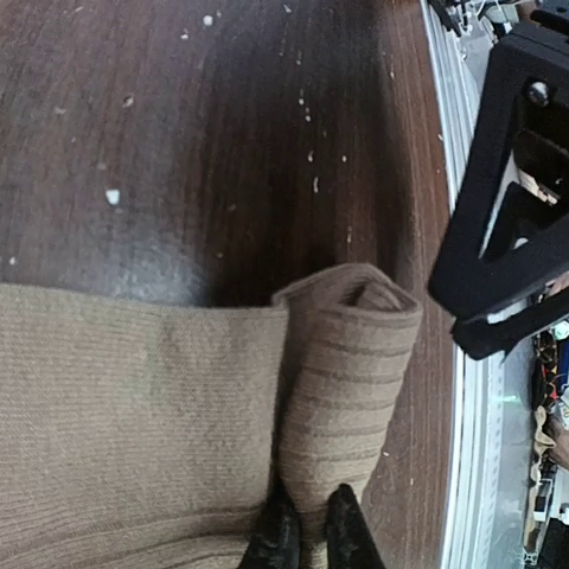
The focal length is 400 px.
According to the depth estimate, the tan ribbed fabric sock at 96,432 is 63 millimetres from the camera.
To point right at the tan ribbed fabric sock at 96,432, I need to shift 39 millimetres to the left and 38 millimetres up.
